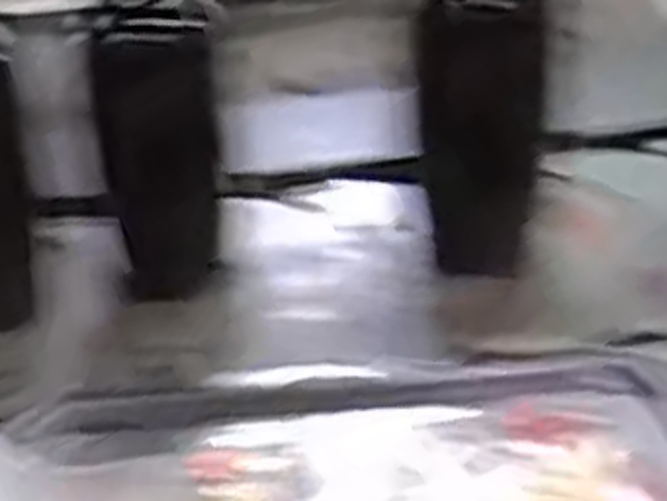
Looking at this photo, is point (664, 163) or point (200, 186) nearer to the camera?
point (200, 186)

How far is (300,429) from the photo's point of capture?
1.921ft

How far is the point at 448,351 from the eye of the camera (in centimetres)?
68.3

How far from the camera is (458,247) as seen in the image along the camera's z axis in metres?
0.768

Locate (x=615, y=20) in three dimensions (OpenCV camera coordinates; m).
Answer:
(0.227, -0.188, 1.081)

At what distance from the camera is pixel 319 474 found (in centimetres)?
56.1

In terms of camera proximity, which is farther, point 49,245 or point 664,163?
point 664,163

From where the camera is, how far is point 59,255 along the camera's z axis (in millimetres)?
738

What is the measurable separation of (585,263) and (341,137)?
238 mm

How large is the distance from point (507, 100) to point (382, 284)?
0.393ft

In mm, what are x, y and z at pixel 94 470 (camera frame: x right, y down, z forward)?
(-104, 96, 568)

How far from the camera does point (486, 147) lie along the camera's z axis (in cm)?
73.0

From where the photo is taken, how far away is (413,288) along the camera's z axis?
0.719 m

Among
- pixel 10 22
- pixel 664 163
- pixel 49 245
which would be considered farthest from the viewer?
pixel 664 163

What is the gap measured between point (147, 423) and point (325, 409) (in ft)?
0.264

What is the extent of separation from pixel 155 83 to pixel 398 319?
0.178 m

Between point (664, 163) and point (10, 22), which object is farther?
point (664, 163)

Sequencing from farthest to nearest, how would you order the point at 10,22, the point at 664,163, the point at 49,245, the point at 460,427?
the point at 664,163
the point at 49,245
the point at 10,22
the point at 460,427

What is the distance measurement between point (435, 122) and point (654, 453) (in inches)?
9.30

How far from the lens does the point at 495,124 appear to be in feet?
2.363

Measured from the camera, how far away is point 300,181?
0.858 meters

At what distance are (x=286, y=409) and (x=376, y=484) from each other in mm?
64

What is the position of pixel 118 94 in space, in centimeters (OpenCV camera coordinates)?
(-11.4, -8.2, 67.6)
